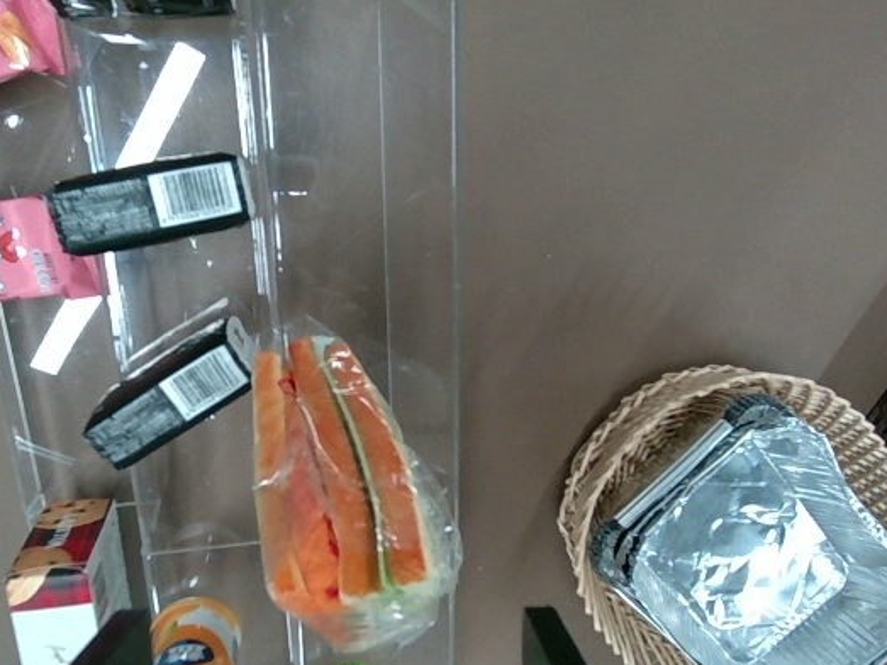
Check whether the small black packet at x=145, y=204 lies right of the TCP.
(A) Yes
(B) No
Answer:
B
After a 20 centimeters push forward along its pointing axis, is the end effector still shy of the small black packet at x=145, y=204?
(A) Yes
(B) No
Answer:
B
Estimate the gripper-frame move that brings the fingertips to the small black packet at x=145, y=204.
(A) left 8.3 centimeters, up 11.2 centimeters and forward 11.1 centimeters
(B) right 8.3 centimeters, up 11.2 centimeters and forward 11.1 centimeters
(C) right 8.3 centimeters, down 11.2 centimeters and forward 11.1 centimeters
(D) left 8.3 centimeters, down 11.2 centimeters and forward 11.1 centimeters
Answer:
A
